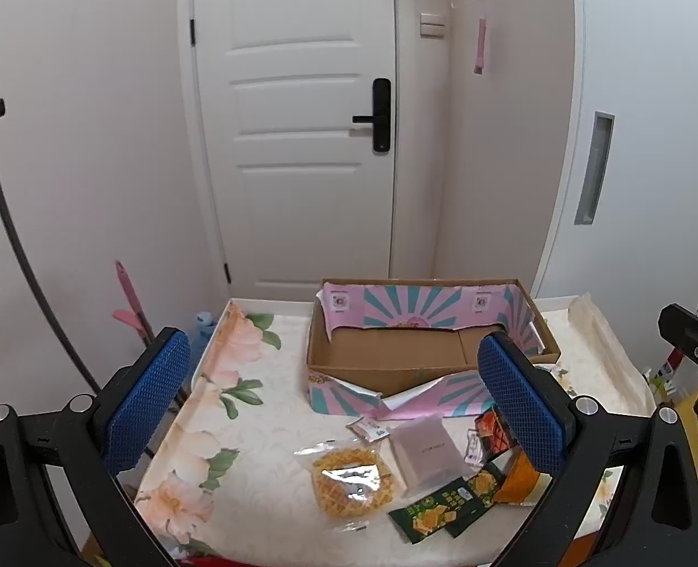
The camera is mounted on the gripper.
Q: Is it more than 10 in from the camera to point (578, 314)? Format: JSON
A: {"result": true}
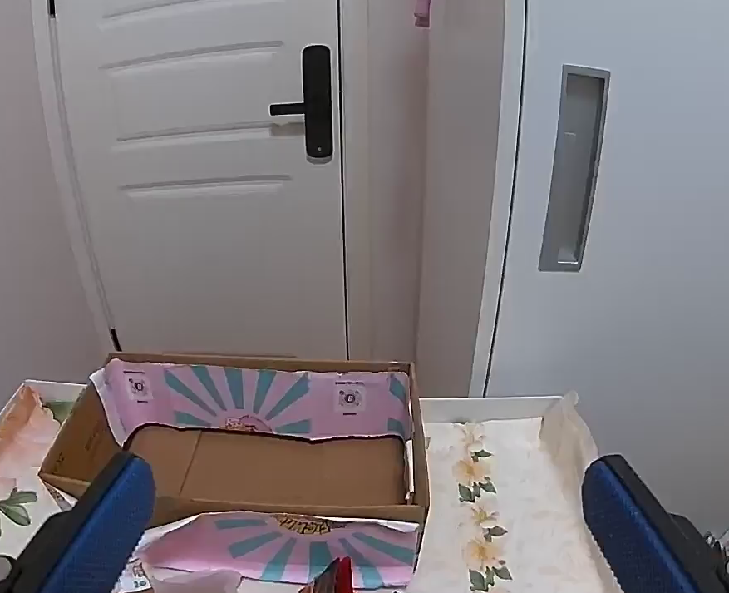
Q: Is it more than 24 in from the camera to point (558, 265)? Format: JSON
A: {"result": false}
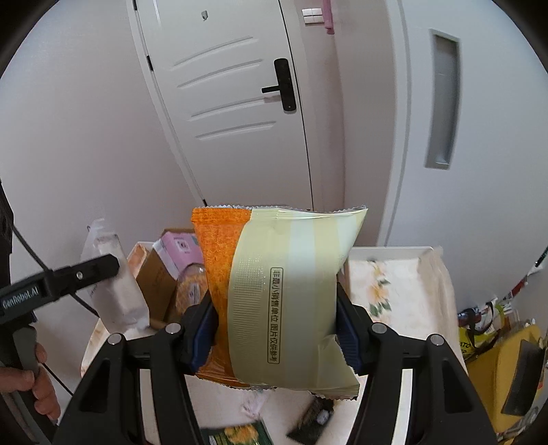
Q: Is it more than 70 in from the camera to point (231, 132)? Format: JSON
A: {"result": false}
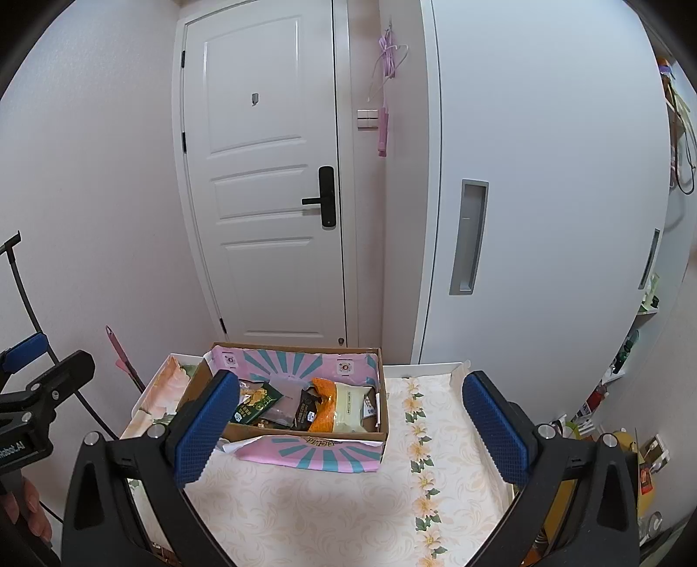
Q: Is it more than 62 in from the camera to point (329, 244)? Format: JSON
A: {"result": false}
